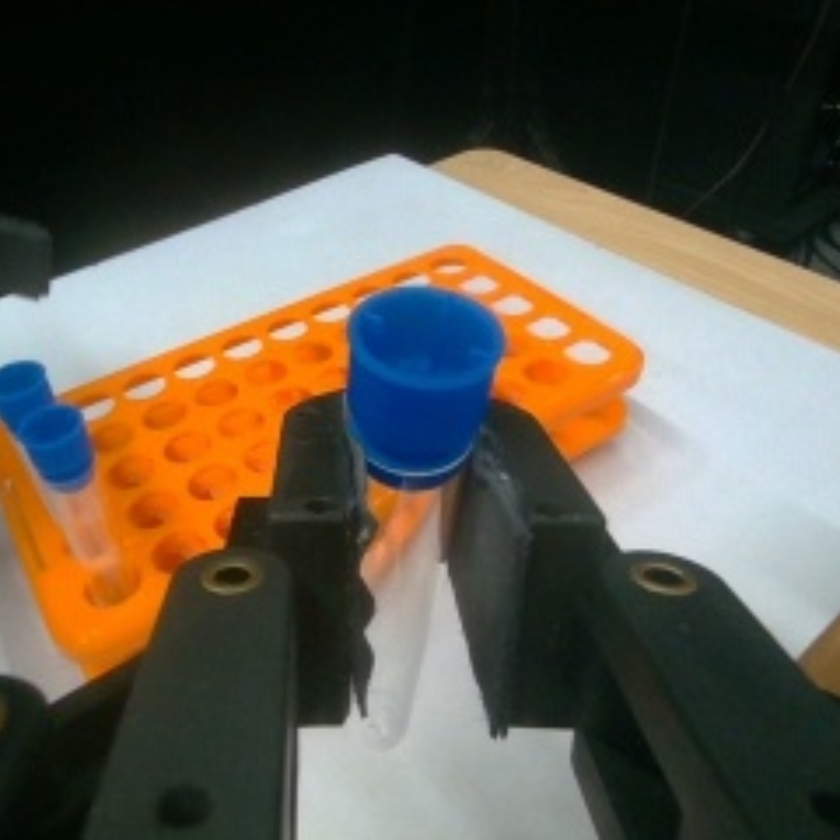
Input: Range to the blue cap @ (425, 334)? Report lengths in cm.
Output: 7.6 cm
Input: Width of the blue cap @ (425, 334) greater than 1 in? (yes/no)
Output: No
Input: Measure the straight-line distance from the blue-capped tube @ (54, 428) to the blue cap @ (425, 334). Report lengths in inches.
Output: 5.5 in
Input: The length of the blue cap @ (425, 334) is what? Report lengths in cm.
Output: 2.1 cm
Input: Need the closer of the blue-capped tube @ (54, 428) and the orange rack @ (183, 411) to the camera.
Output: The blue-capped tube
